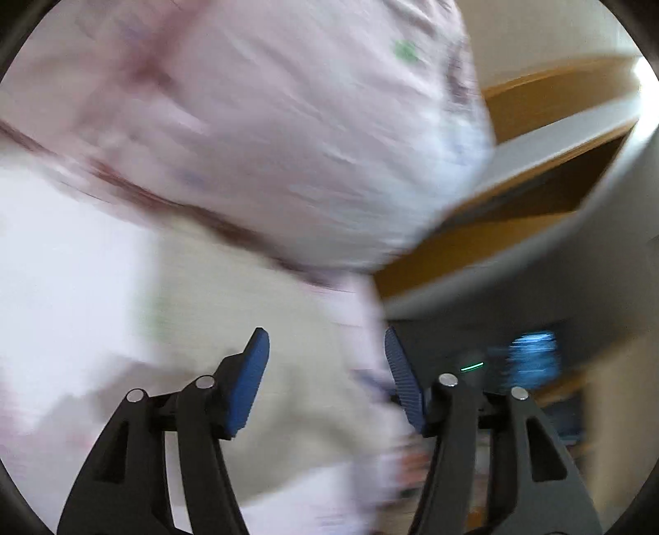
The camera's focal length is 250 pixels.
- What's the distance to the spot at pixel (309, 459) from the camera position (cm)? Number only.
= 21.2
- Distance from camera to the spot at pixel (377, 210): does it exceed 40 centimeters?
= Nope
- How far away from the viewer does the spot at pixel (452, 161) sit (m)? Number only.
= 0.247
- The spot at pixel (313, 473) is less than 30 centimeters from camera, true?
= Yep
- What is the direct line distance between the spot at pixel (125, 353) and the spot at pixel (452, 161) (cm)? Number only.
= 35.5
